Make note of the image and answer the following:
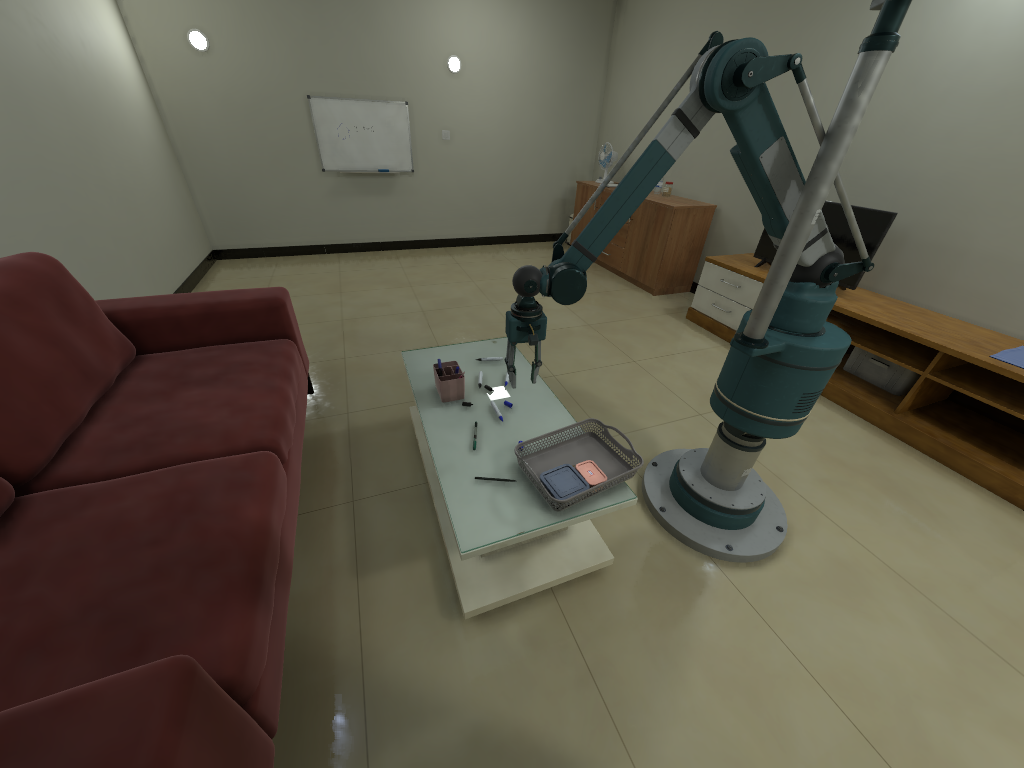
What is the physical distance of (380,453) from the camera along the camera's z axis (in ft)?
5.95

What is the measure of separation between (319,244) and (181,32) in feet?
6.07

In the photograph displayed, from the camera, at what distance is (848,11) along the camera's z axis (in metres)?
2.36

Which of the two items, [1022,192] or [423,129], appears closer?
[1022,192]

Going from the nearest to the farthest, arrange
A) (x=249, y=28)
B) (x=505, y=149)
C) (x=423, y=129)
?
(x=249, y=28), (x=423, y=129), (x=505, y=149)

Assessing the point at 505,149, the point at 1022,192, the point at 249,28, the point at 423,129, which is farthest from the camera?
the point at 505,149

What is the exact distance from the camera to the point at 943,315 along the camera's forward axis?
2172 millimetres

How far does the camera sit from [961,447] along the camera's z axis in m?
1.87

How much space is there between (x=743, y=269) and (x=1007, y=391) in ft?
4.74

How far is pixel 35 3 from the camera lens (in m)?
2.09

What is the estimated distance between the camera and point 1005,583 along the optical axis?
1.40 metres

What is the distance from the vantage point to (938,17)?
6.641ft

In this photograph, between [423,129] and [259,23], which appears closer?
[259,23]

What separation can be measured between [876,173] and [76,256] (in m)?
4.62

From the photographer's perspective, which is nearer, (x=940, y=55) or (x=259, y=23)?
(x=940, y=55)

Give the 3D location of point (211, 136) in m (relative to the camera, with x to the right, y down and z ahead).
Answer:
(-2.780, -2.290, 3.560)

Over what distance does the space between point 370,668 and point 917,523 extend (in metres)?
2.17

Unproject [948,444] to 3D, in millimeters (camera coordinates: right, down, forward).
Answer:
(2140, 297, 1886)

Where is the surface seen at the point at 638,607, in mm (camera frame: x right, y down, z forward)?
(419, 741, 1276)

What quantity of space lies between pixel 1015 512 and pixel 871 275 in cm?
149.3

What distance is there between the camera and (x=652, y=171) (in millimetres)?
932

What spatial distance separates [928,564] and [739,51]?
1876 mm

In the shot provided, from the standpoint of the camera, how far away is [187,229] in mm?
3503
